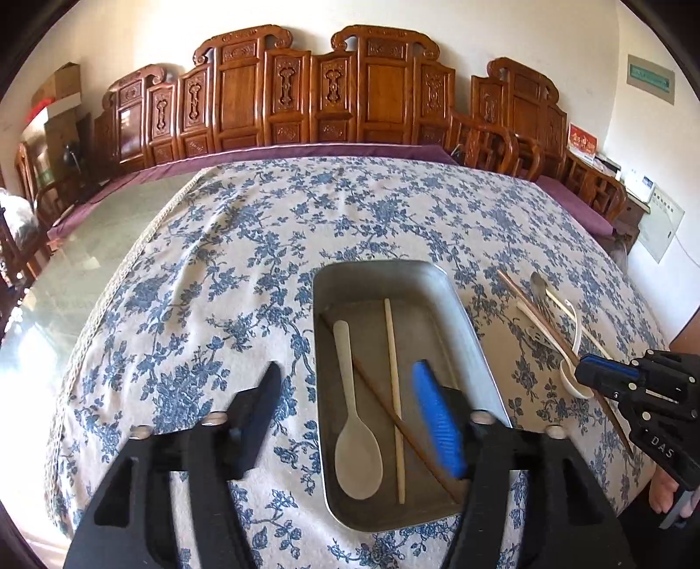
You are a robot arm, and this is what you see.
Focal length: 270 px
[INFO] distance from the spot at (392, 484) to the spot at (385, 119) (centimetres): 134.4
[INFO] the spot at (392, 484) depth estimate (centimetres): 15.8
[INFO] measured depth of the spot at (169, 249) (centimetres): 33.8
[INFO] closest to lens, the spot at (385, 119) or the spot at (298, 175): spot at (298, 175)
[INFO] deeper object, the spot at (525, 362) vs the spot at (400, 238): spot at (400, 238)
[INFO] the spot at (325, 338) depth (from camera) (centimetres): 24.6
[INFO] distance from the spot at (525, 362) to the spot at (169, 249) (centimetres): 49.1
